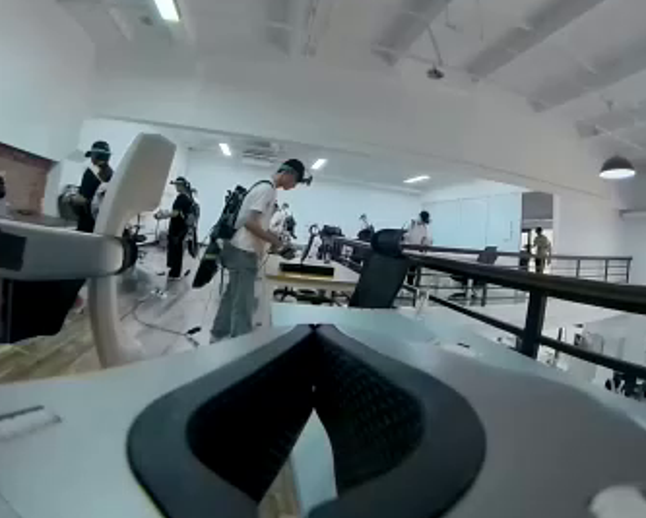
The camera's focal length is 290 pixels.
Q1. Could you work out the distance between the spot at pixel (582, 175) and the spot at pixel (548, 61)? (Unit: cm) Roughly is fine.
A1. 296

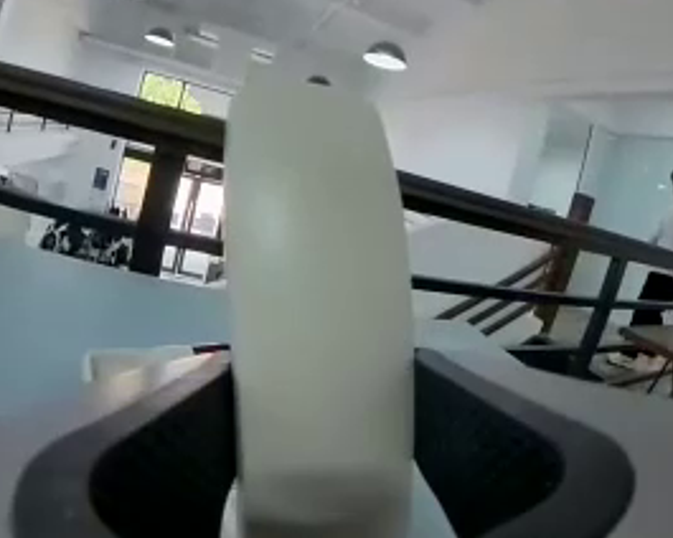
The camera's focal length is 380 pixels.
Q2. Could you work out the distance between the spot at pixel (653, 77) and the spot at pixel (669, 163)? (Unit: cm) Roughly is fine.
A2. 182

